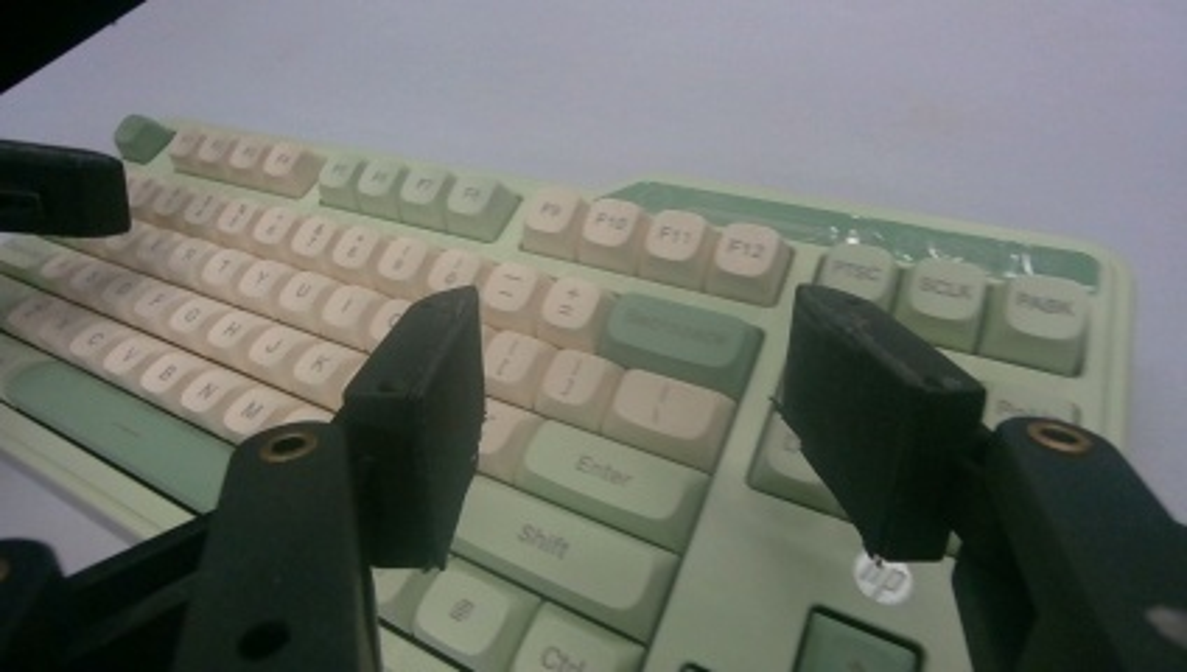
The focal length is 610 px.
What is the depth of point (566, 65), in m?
0.295
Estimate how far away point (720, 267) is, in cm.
15.2
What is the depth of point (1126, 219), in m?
0.182
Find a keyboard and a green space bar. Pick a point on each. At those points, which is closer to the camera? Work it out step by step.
Keyboard: at (656, 544), depth ≈ 12.6 cm
Green space bar: at (174, 455), depth ≈ 16.1 cm
Comparison: 12.6 < 16.1
Closer to the camera: keyboard
